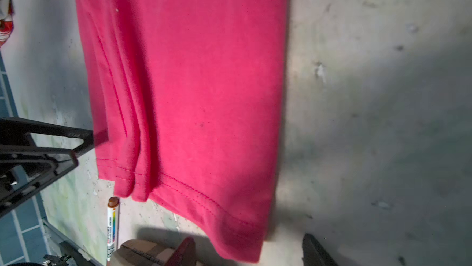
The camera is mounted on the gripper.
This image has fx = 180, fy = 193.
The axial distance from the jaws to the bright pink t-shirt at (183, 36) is 0.056 m.
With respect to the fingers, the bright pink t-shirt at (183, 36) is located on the left.
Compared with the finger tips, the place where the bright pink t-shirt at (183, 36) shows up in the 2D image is higher.
